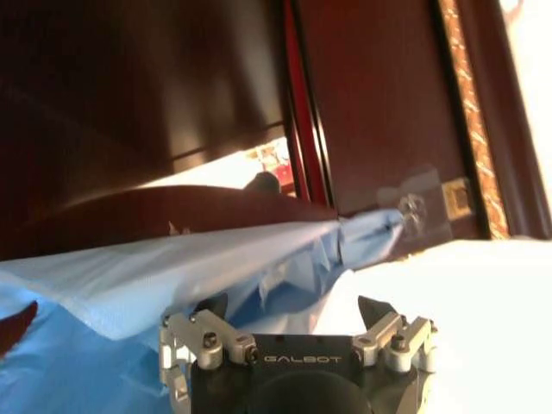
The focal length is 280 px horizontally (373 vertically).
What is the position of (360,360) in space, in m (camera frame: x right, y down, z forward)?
(0.038, 0.053, 0.133)

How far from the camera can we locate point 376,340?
0.14 metres

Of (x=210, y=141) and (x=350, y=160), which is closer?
(x=350, y=160)

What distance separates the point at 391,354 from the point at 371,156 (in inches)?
6.78

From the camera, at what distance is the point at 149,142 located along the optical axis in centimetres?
103.7

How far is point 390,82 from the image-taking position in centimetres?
27.8

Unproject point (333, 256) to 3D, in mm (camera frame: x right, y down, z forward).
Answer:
(48, 31, 252)

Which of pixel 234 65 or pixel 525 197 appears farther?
pixel 234 65

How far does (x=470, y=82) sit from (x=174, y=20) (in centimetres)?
53.9

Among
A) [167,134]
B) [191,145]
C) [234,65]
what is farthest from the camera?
[191,145]

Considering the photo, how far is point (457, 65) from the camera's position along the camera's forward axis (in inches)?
10.47

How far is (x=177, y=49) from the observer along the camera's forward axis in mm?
648

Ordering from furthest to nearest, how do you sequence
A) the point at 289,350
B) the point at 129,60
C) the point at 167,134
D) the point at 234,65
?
the point at 167,134 → the point at 234,65 → the point at 129,60 → the point at 289,350

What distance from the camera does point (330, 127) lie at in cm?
27.7

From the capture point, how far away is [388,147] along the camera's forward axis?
27.4 cm

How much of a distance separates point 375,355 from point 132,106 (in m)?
0.86

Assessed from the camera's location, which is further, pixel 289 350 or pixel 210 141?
pixel 210 141

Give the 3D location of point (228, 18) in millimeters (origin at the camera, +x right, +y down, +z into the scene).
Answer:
(-111, -316, 615)

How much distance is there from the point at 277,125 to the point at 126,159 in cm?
64.8

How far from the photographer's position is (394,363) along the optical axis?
0.13 m

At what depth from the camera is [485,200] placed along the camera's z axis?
0.26 m

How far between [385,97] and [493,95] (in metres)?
0.10

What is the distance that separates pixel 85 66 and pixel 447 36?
67.9 cm
